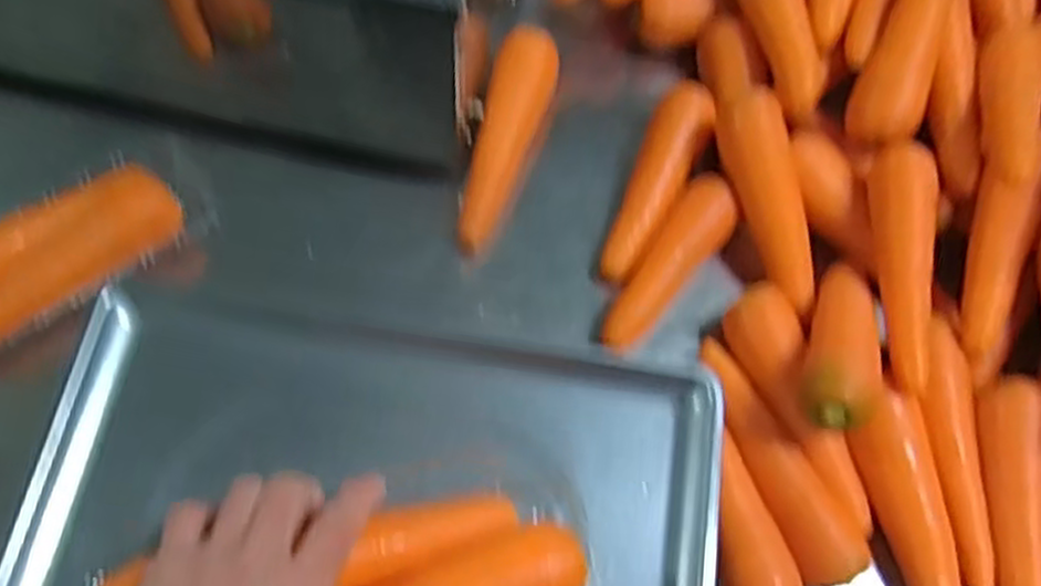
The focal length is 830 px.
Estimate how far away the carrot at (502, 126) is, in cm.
61.4
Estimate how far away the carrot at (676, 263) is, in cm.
57.8
